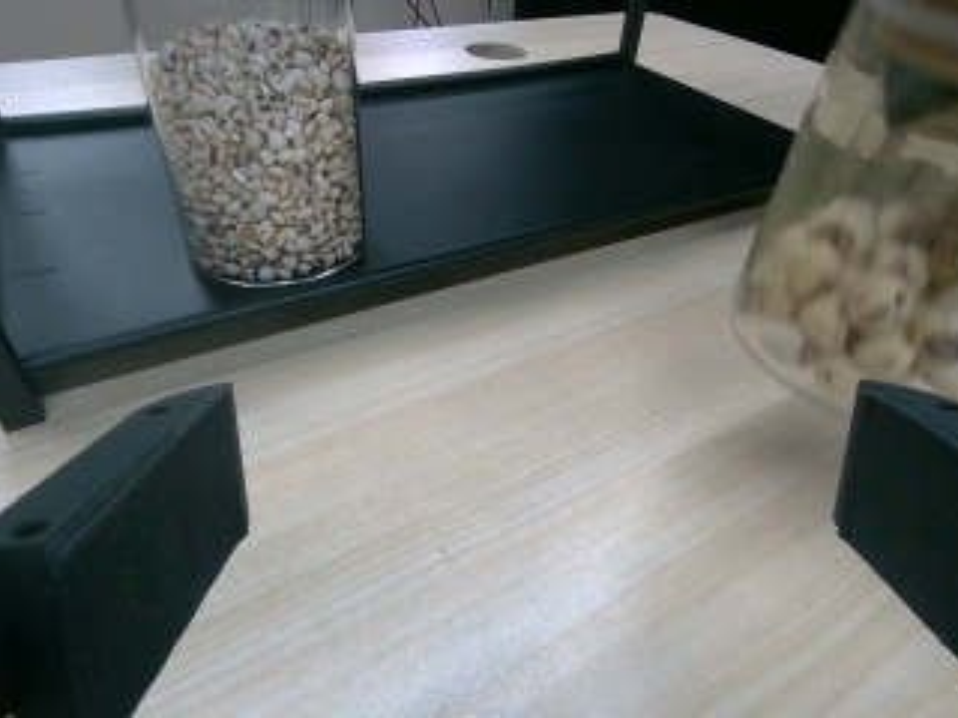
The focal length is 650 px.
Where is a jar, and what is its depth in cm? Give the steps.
Location: (246, 67)
Edge pixels: (162, 145), (356, 134)
Apparent size = √((356 − 162)² + (145 − 134)²) = 194 px
Real size ≈ 6.2 cm
Depth = focal length × real size / apparent size = 650 × 6.2 / 194 = 20.8 cm
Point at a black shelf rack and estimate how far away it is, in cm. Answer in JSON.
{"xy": [534, 163], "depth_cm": 34.7}
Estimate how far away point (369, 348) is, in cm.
23.0
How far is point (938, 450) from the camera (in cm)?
7.5
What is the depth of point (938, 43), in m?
0.115
